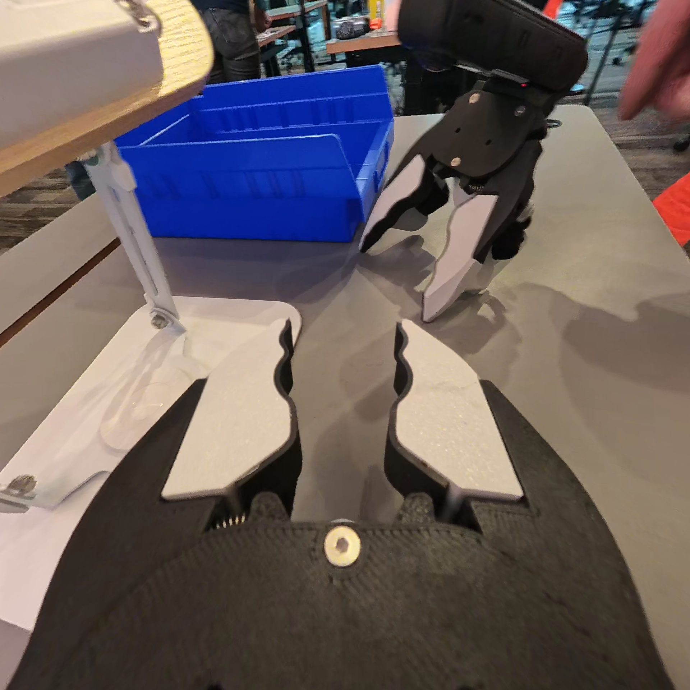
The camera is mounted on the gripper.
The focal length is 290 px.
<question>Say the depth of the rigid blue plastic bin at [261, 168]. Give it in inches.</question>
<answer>9.9 inches</answer>
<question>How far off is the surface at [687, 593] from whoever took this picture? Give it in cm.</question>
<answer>12.2 centimeters</answer>
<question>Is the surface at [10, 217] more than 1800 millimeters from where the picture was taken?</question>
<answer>yes</answer>
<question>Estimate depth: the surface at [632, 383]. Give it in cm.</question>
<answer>17.9 centimeters</answer>
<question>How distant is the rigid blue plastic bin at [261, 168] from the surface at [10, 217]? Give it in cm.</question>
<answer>377.4 centimeters</answer>
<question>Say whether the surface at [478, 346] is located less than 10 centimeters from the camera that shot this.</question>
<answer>no</answer>
